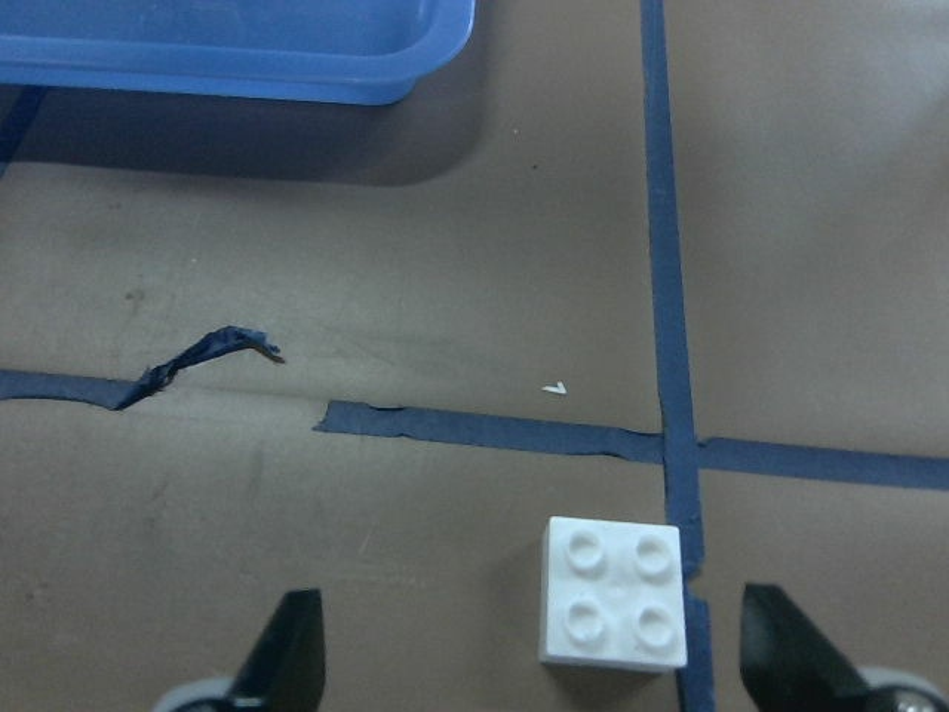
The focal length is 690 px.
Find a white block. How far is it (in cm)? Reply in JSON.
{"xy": [611, 579], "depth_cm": 16.1}
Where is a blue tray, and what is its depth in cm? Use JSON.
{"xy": [350, 40], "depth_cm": 28.2}
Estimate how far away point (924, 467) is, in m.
0.200
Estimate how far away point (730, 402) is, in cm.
20.8
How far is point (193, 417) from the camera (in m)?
0.201
